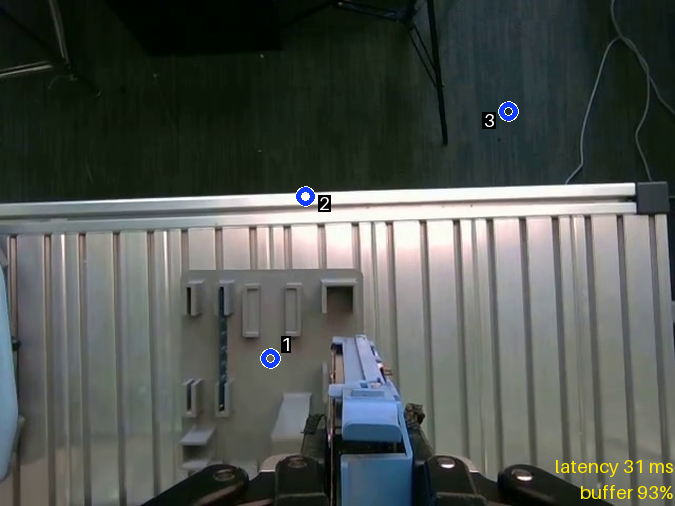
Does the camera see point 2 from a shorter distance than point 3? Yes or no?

yes

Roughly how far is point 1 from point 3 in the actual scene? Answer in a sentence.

The distance separating point 1 and point 3 is roughly 121.4 centimetres.

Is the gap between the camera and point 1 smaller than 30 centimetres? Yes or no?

no

